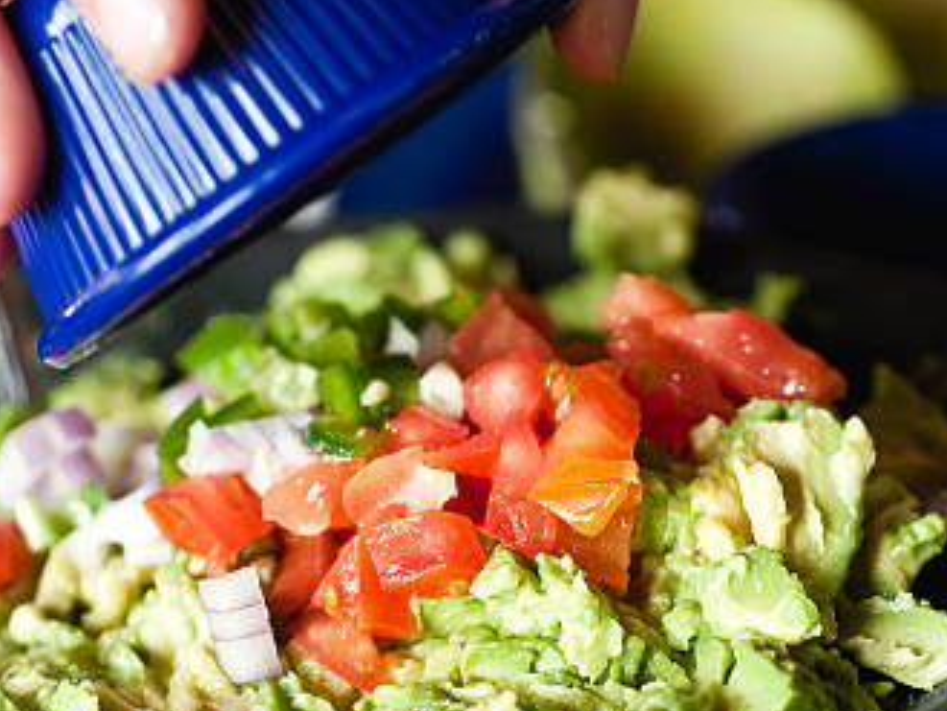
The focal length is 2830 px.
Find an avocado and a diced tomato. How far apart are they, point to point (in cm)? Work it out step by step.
Avocado: at (810, 482), depth: about 39.2 cm
Diced tomato: at (755, 358), depth: about 41.7 cm
Gap across the image: about 1.9 cm
Depth gap = 41.7 - 39.2 = 2.5 cm
Straight-line distance = sqrt(gap across the image^2 + depth gap^2) = sqrt(1.9^2 + 2.5^2) = 3.1 cm
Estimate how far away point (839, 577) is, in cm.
38.9
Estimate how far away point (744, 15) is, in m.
0.645
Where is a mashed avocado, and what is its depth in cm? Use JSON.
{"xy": [381, 709], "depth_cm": 37.5}
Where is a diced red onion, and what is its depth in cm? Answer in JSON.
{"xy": [248, 450], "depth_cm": 40.9}
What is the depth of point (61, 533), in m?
0.425
